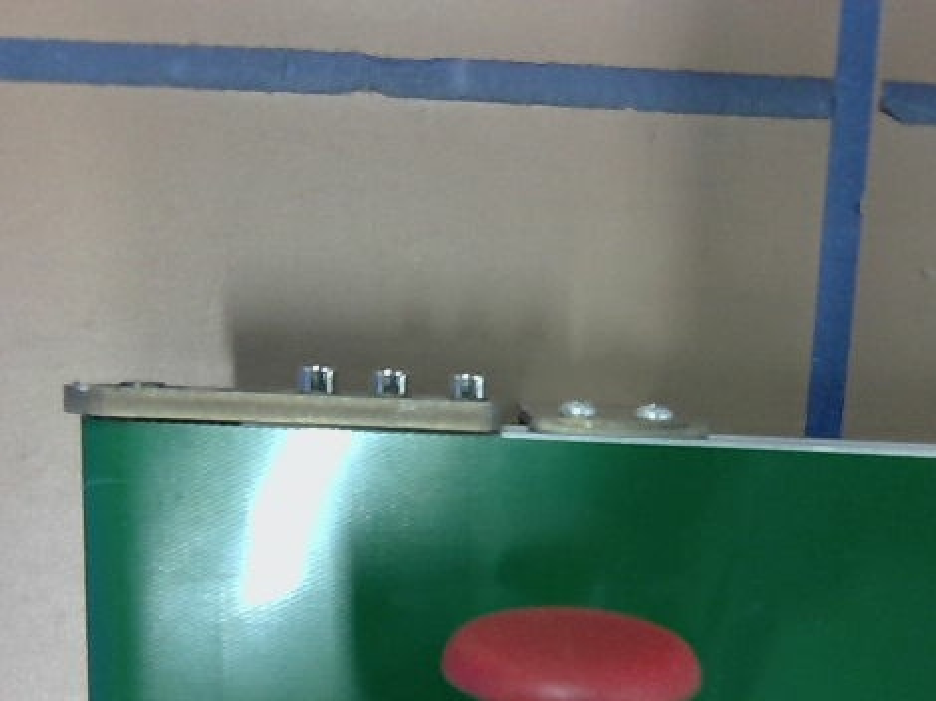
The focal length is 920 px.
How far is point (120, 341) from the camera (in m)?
0.236
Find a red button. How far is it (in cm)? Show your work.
Position in the image: (570, 688)
Opposite edges: (445, 655), (699, 674)
Span in the image = sqrt((699 - 445)^2 + (674 - 655)^2) = 255 px
True span ≈ 4.1 cm
Depth = focal length * true span / span in the image = 920 * 4.1 / 255 = 14.8 cm
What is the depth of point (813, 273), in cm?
23.8
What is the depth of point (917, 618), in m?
0.177
